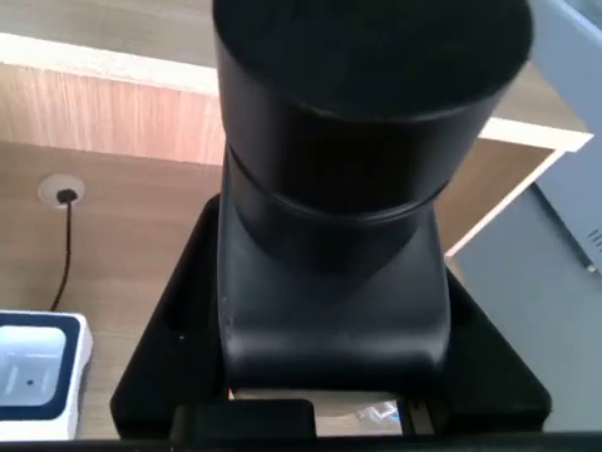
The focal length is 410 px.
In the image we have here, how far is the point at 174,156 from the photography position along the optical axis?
60.6cm

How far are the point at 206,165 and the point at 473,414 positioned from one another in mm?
596

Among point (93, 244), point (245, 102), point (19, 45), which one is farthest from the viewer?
point (93, 244)

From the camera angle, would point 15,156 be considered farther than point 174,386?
Yes

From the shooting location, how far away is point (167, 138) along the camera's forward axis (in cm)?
57.7

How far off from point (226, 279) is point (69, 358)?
1.156 ft

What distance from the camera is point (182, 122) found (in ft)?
1.835

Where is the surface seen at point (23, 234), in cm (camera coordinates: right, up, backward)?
(-33.4, -1.0, -46.4)

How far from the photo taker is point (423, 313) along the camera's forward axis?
0.072 m

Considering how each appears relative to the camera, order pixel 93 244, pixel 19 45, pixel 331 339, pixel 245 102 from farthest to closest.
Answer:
pixel 93 244, pixel 19 45, pixel 331 339, pixel 245 102

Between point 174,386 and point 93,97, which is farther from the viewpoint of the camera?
point 93,97

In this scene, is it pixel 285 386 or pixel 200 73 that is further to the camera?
pixel 200 73

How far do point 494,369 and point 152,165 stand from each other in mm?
586

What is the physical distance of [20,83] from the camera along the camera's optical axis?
18.48 inches

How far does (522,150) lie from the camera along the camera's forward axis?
52.3 cm

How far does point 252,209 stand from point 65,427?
0.362m

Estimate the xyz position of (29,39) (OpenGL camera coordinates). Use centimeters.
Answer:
(-21.1, 14.5, -30.0)

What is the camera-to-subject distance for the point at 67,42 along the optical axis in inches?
12.21

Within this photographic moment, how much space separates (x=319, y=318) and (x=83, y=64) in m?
0.346

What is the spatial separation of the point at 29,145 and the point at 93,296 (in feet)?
0.848

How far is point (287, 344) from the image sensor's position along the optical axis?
0.227 feet

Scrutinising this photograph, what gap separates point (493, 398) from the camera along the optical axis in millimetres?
74

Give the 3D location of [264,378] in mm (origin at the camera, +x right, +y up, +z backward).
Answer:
(-6, -26, -71)
